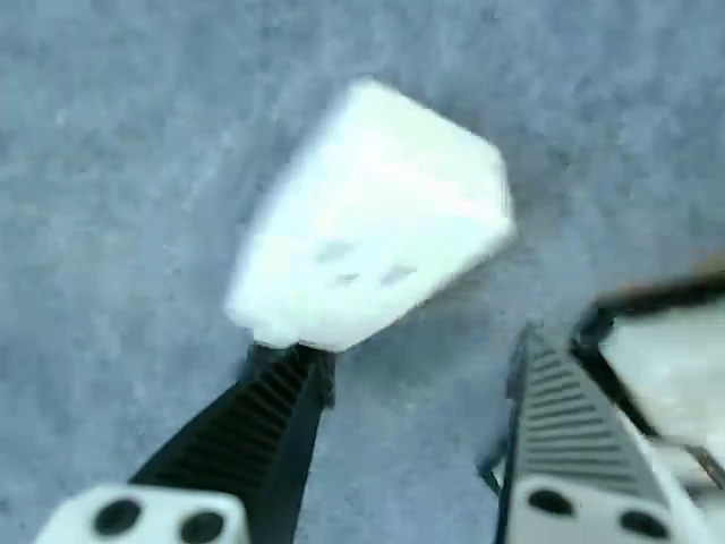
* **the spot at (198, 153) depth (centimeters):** 9.9
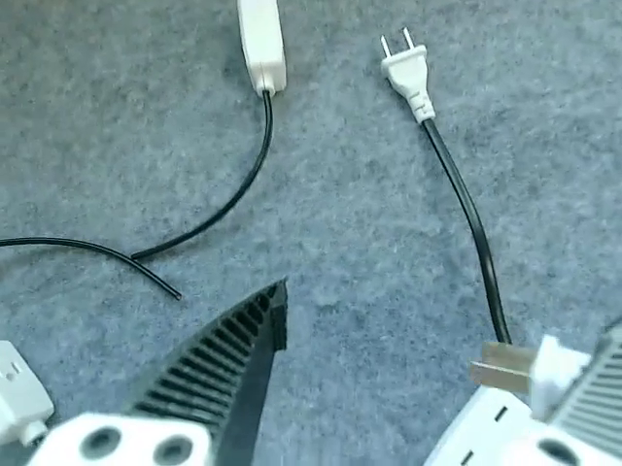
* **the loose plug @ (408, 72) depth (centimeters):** 21.9
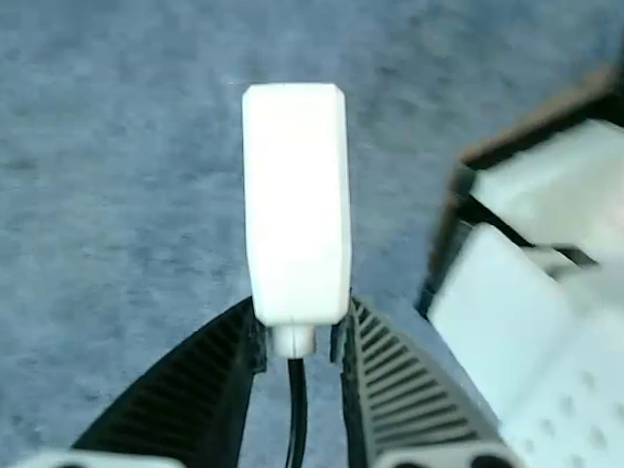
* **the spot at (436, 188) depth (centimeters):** 18.3
